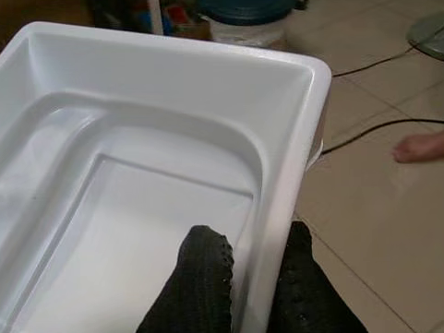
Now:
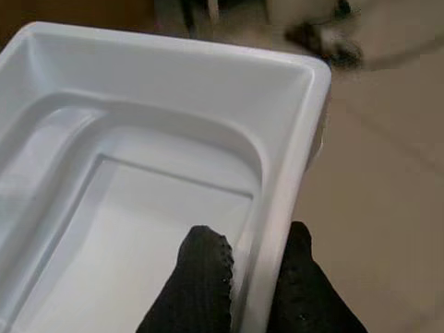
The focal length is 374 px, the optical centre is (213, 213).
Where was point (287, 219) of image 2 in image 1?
moved
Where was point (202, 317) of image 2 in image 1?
on the gripper
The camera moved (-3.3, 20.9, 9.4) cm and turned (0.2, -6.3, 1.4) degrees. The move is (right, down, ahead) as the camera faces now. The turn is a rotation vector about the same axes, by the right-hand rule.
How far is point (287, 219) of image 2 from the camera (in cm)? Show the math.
Match in image 1: it moved, so can't triangulate
Depth by eye ≈ 8.0 cm
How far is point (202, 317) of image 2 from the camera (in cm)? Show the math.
Match in image 1: it moves with the camera, so can't triangulate
Depth by eye ≈ 6.2 cm
